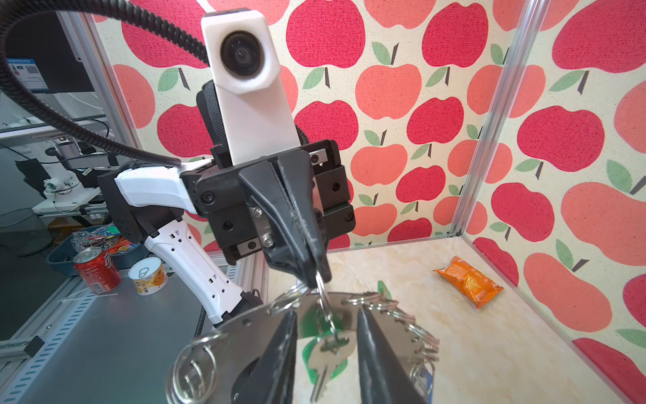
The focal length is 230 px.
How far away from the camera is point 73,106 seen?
62.3 cm

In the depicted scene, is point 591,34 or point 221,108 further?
point 591,34

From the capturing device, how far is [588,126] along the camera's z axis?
50.5 cm

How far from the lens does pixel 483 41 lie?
602 mm

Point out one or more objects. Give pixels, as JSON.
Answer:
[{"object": "green-tagged key", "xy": [328, 353]}]

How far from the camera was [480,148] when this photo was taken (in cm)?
74.8

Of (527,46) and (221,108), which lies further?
(527,46)

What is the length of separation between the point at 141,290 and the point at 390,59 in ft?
2.899

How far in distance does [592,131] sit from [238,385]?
2.535 feet

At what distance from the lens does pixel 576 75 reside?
519 millimetres

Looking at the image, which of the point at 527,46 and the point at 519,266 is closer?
the point at 527,46

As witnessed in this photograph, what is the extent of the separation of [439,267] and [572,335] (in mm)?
316

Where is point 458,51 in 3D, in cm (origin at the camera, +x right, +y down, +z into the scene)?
(35.1, -35.1, 60.3)

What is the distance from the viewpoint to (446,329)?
0.559 metres

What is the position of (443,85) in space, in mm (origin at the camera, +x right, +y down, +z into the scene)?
(331, -281, 638)

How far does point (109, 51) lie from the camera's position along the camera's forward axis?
1.596 ft

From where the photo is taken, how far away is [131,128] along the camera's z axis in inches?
21.74

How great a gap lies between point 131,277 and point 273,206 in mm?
730
